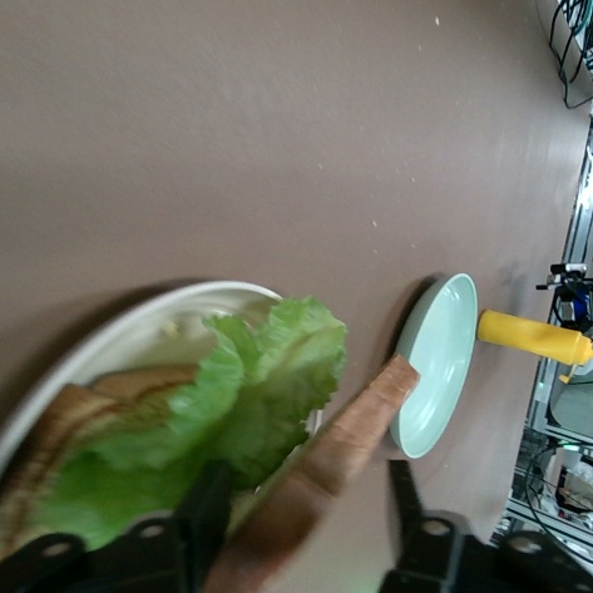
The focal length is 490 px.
<question>What's the camera's distance to the tilted top bread slice at pixel (347, 446), in cm? A rough figure will do.</question>
<answer>roughly 15 cm</answer>
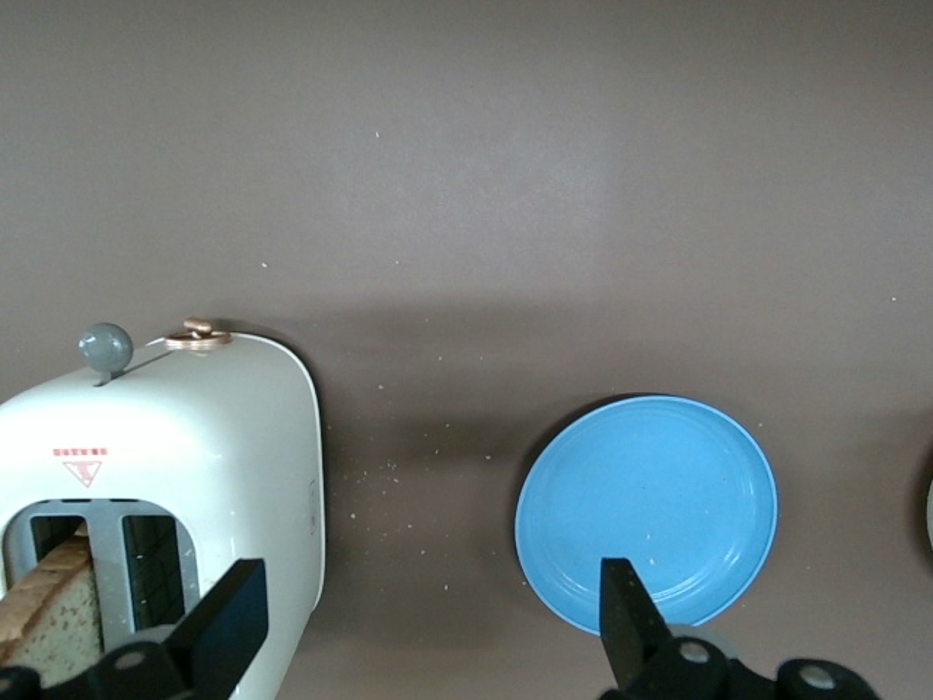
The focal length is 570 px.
<question>What's the camera's distance to the slice at pixel (51, 621), in cm? A rough figure will do.</question>
<answer>roughly 24 cm</answer>
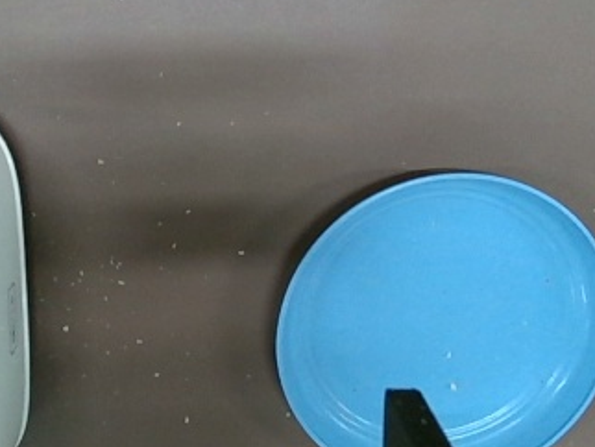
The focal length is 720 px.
<question>What's the camera's distance to the blue plate at pixel (444, 313), in cm? A rough figure will do.</question>
<answer>roughly 43 cm</answer>
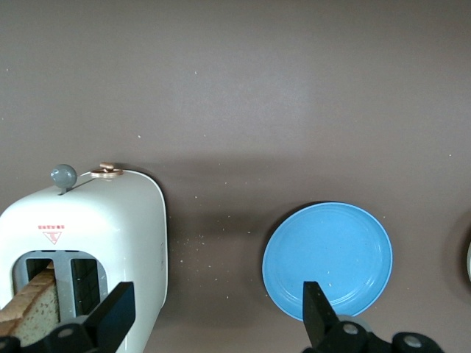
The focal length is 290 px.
<question>What's the camera's distance to the toaster at pixel (51, 233), in cm? A rough figure will do.</question>
<answer>roughly 26 cm</answer>
